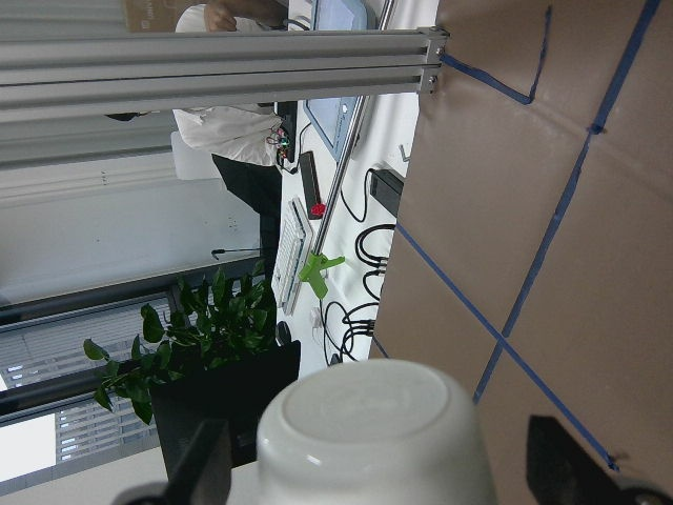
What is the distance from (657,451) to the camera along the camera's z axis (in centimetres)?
40.1

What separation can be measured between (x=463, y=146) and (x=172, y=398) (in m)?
0.741

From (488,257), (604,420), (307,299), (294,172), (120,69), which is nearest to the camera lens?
(120,69)

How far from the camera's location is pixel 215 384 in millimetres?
995

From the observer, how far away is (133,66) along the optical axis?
0.413 metres

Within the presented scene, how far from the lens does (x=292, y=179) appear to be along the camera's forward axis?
130.3cm

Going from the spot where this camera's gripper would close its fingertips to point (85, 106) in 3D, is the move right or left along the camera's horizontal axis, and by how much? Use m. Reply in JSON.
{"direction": "left", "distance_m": 0.225}

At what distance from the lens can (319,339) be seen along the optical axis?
1346 millimetres

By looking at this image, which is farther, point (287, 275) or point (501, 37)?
point (287, 275)

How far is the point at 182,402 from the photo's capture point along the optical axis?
3.222ft

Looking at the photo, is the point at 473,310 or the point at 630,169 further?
the point at 473,310

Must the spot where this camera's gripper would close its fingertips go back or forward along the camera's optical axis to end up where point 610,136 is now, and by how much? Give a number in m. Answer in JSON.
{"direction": "forward", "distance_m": 0.225}

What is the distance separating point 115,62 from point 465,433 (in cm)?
40.9

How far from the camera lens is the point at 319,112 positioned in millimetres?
995

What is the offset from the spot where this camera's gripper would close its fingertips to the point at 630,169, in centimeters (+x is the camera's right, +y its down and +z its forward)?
(21.3, -12.1, 21.6)

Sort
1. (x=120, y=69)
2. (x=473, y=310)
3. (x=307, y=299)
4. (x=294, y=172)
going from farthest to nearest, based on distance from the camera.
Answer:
(x=307, y=299), (x=294, y=172), (x=473, y=310), (x=120, y=69)

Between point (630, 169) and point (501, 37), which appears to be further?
point (501, 37)

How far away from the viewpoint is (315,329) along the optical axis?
4.428 ft

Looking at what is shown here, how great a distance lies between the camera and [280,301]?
1542 millimetres

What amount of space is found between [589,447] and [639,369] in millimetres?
111

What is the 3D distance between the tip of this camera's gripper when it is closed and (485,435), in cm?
51.4

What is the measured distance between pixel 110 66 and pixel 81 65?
0.073 ft

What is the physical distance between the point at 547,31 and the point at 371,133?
46.7 cm

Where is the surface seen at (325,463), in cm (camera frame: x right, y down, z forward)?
(-0.3, 5.4, 12.5)

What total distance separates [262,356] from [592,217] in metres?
0.749

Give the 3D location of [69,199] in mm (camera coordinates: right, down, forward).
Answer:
(-1855, -367, 3371)

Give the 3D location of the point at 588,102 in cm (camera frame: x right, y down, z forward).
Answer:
(20.3, -12.2, 39.8)
